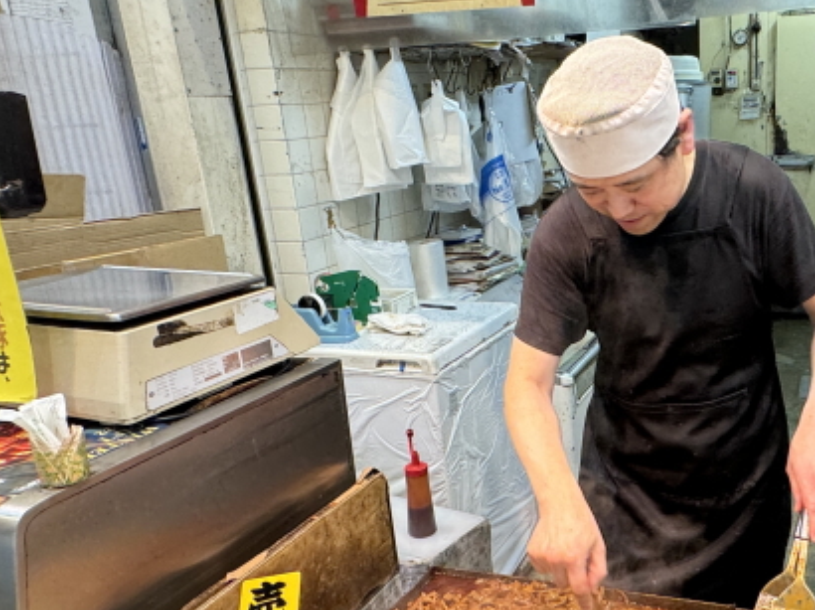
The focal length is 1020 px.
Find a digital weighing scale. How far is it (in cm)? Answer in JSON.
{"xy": [152, 336], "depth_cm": 128.9}
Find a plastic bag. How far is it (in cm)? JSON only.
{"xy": [344, 134], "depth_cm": 327.5}
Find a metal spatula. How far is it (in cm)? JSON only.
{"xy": [788, 607], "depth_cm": 129.7}
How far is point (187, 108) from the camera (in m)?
2.927
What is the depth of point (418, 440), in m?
2.921
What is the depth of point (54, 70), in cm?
275.3
